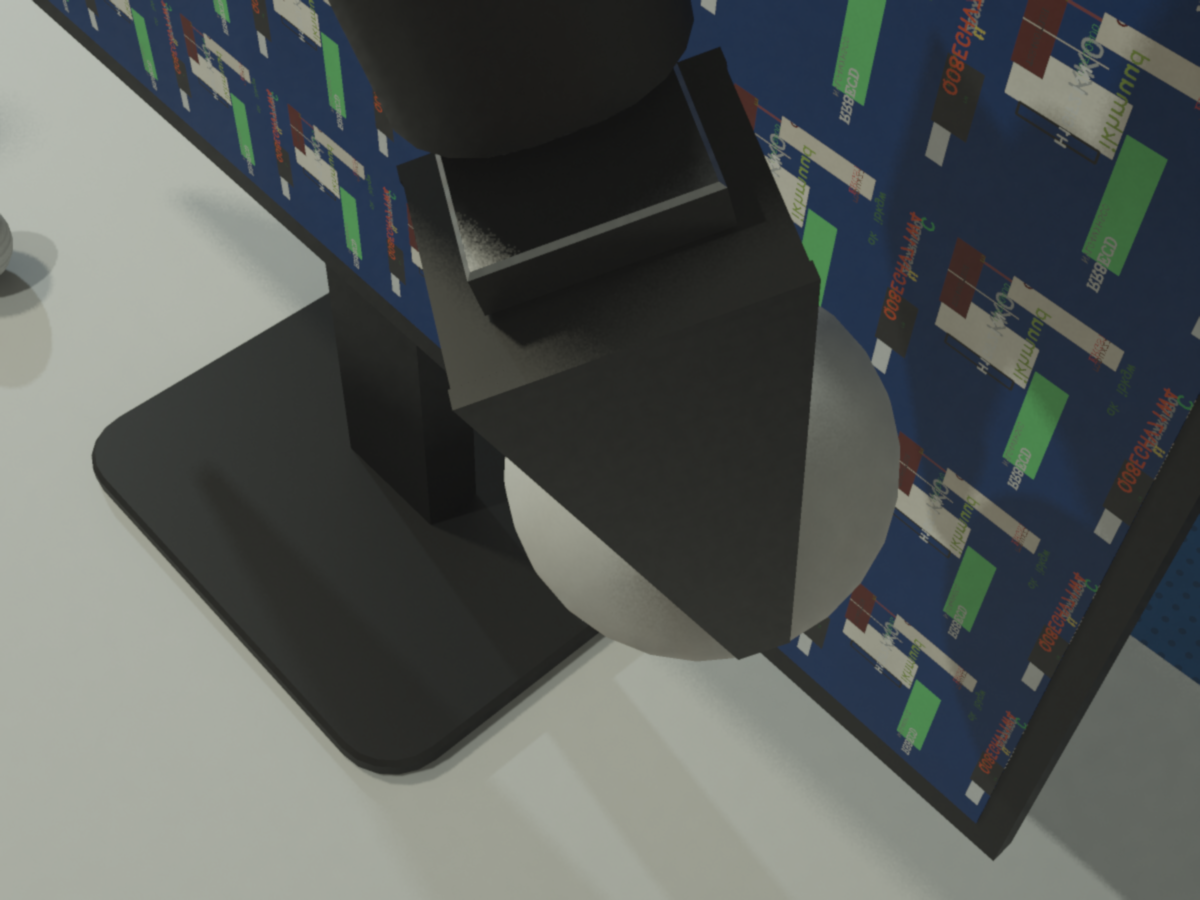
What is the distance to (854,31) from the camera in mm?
315

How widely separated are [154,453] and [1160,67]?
1.699 feet

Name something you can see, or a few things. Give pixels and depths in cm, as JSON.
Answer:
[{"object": "monitor", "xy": [925, 237], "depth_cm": 33.1}]

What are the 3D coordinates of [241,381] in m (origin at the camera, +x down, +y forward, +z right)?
(-0.031, 0.719, -0.161)

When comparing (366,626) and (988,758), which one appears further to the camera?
(366,626)

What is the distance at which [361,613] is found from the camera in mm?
647

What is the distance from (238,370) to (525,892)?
0.906ft

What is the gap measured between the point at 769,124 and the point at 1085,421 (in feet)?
0.31

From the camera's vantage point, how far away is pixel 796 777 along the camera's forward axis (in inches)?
24.42

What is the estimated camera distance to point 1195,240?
279 millimetres

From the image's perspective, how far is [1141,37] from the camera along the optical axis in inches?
10.44

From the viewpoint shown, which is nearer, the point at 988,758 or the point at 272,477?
the point at 988,758

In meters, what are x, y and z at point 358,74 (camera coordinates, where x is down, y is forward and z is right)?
(-0.113, 0.483, -0.073)

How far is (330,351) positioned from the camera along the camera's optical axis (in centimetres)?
73.2

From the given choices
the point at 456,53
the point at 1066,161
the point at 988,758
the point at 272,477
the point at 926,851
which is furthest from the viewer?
the point at 272,477

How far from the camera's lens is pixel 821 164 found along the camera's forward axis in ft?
1.13

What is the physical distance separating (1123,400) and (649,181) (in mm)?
201

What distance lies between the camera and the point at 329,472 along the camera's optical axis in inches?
27.15
